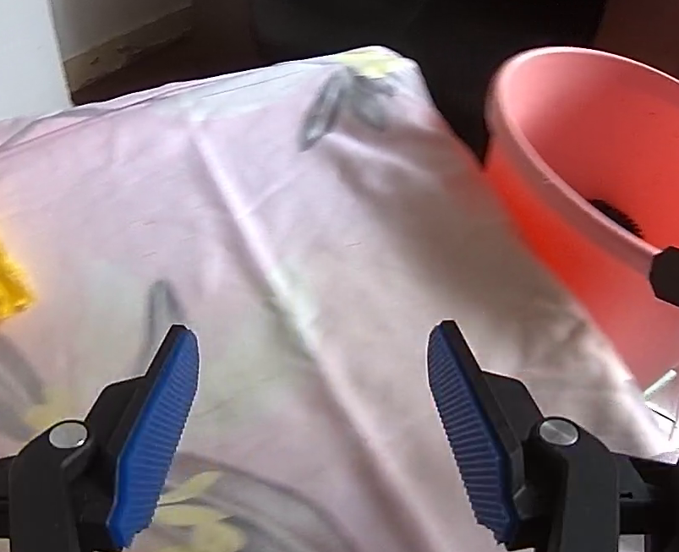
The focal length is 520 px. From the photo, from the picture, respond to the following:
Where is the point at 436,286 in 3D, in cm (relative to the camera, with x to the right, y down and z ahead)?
(4.3, 0.5, 23.1)

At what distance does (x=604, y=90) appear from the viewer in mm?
339

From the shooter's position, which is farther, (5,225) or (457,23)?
(457,23)

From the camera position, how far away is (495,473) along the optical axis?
7.6 centimetres

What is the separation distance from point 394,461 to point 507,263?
0.342 ft

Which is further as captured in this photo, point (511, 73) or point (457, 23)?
point (457, 23)

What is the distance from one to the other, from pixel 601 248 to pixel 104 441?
20.6 centimetres

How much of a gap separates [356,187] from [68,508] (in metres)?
0.224

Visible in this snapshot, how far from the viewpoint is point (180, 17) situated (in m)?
1.258

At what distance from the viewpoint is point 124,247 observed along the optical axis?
231 millimetres

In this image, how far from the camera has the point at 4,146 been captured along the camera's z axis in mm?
247

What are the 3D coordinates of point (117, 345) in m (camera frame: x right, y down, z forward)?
(-0.091, 0.031, 0.201)

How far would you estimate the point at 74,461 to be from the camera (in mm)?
70

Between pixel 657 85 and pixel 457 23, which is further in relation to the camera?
pixel 457 23

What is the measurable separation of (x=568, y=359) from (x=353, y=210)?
126mm

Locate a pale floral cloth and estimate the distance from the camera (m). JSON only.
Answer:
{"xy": [237, 239], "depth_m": 0.240}

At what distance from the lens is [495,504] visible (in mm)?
74

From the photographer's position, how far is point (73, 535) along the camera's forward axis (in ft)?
0.185
